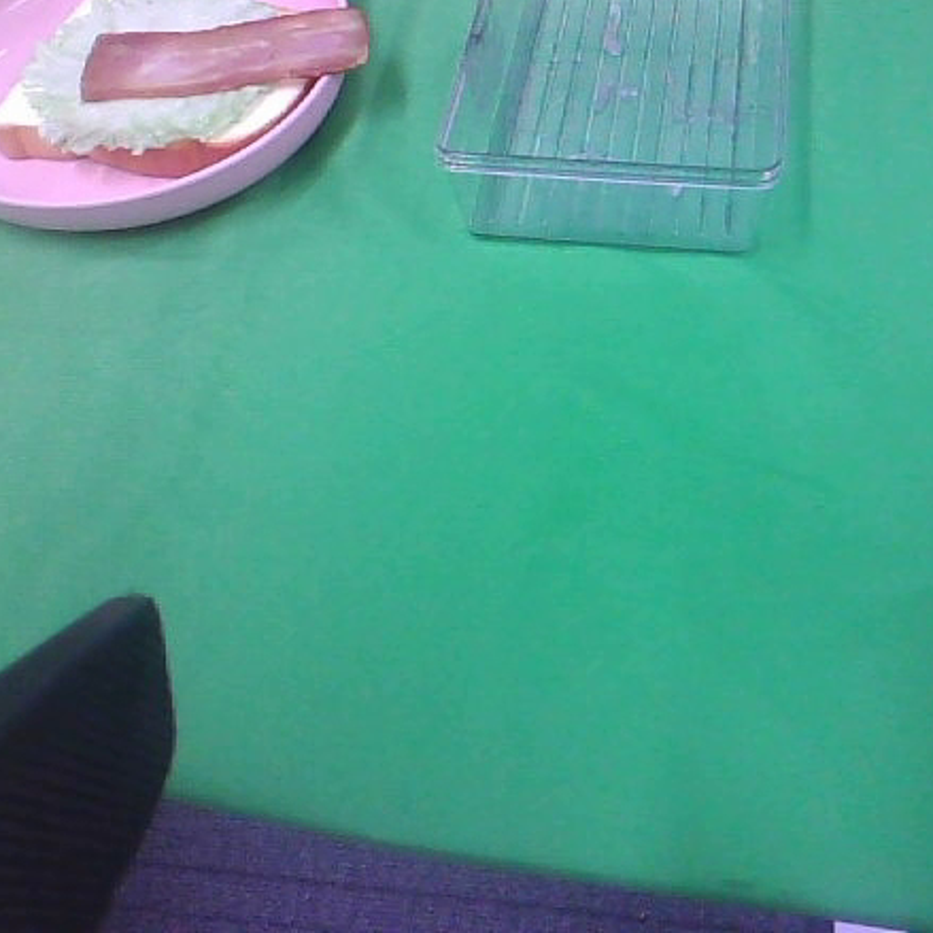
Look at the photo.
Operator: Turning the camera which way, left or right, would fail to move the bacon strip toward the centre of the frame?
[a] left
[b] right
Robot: b
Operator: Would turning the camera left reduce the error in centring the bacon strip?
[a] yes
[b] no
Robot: a
